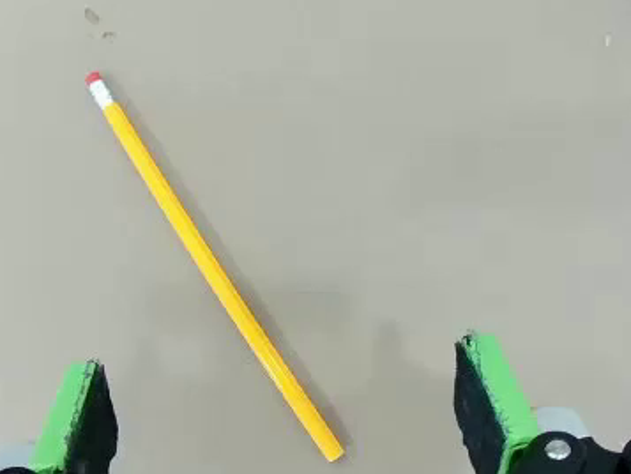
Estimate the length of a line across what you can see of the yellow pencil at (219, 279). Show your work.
True size ~ 18.6 cm
Endpoints: (87, 76), (336, 458)
Size in the image = sqrt((336 - 87)**2 + (458 - 76)**2) = 456 px
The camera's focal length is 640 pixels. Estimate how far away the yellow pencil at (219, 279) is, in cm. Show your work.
Distance from the camera = focal length * true size / size in the image = 640 * 18.6 / 456 = 26.1 cm
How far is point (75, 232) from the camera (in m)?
0.262
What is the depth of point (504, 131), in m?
0.239
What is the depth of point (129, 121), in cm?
26.3
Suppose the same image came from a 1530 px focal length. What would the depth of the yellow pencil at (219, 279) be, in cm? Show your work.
Distance from the camera = focal length * true size / size in the image = 1530 * 18.6 / 456 = 62.4 cm
